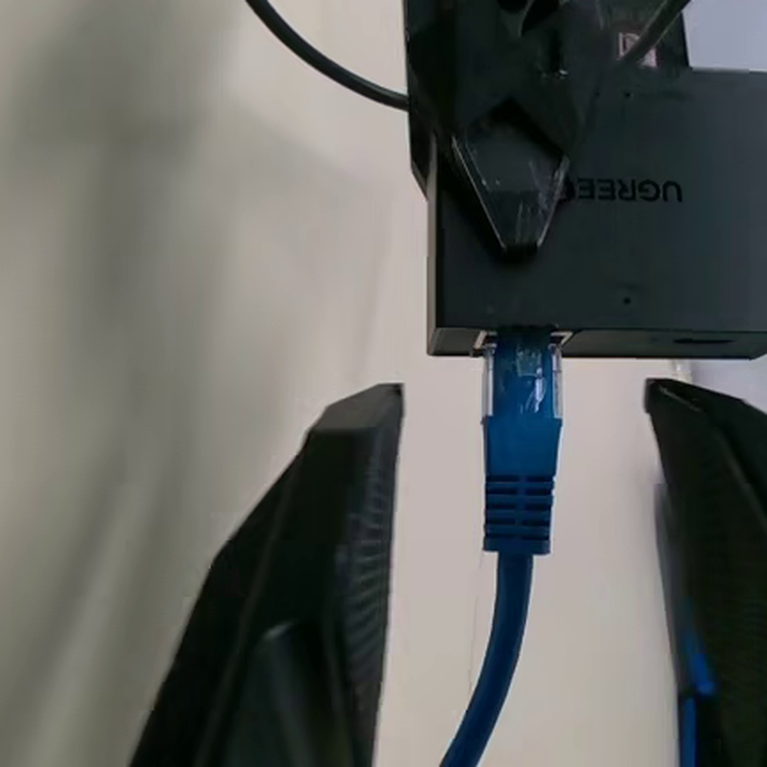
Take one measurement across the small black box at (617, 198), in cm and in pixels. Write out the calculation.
True size: about 5.0 cm
Edge pixels: (617, 71), (617, 356)
Size in the image = 356 - 71 = 285 px
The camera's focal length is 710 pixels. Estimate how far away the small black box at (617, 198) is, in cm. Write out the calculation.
Distance from the camera = focal length * true size / size in the image = 710 * 5.0 / 285 = 12.5 cm
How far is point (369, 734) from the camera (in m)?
0.074
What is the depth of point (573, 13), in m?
0.117
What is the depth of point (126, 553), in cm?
19.3
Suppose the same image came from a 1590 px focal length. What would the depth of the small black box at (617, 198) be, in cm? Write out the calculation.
Distance from the camera = focal length * true size / size in the image = 1590 * 5.0 / 285 = 27.9 cm
